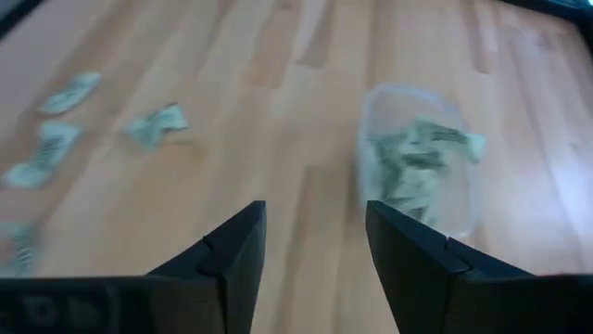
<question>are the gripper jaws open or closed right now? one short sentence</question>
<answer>The gripper jaws are open, with a gap between them.</answer>
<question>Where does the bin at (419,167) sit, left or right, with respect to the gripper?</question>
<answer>Right</answer>
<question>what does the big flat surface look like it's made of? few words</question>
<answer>Light wood, in strips</answer>
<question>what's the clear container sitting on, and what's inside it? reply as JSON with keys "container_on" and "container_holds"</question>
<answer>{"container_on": "wooden surface", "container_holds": "crumpled pale green pieces"}</answer>
